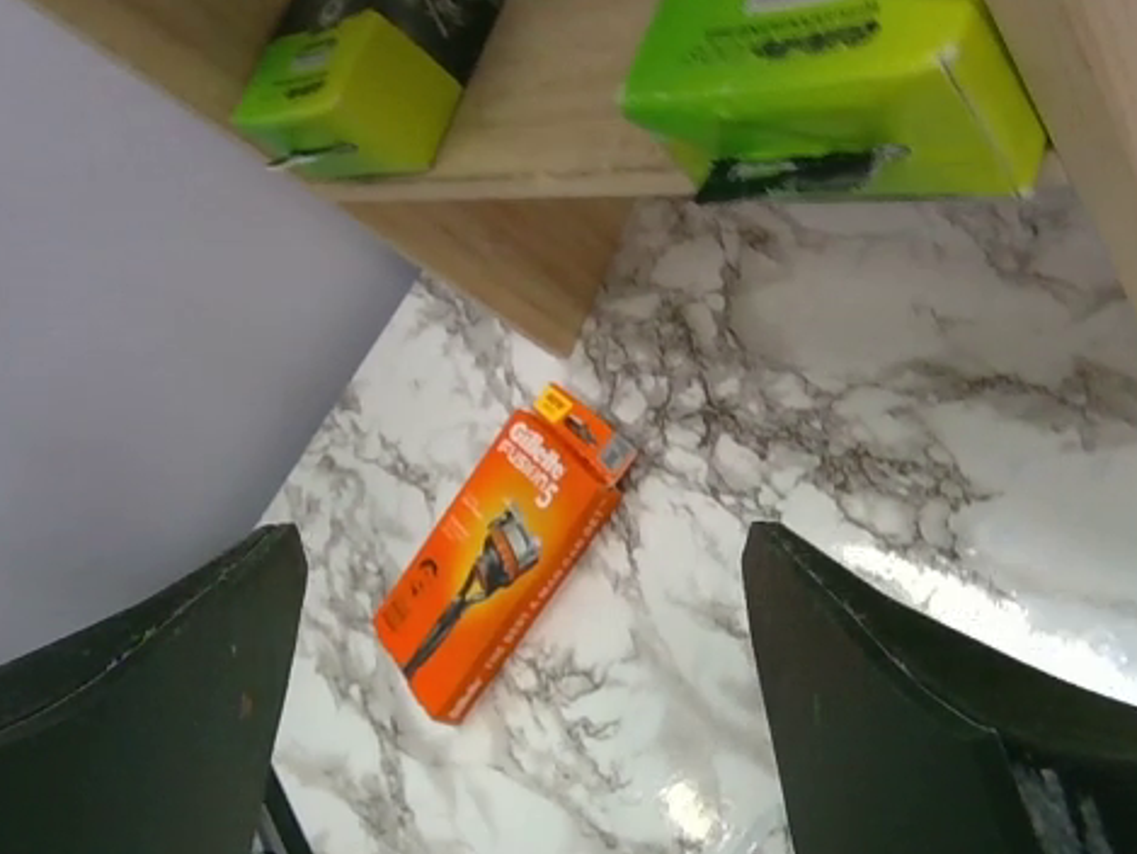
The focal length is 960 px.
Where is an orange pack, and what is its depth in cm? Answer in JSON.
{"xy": [507, 542], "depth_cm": 58.2}
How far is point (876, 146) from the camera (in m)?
0.226
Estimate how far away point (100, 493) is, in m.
0.770
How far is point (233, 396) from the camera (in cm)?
79.5
